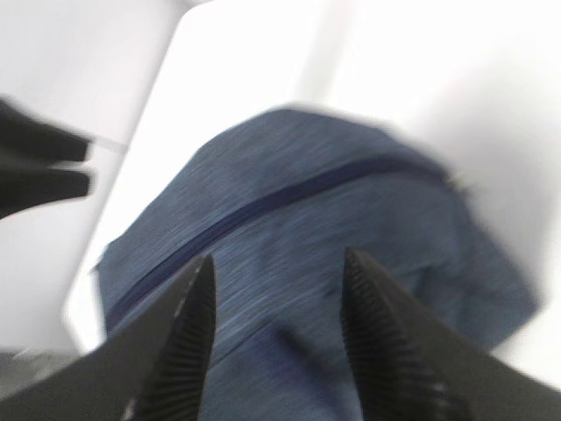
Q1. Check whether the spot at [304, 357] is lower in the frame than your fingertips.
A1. Yes.

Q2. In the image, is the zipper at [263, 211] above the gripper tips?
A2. Yes.

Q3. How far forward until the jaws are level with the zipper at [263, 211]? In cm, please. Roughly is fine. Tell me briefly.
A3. Approx. 7cm.

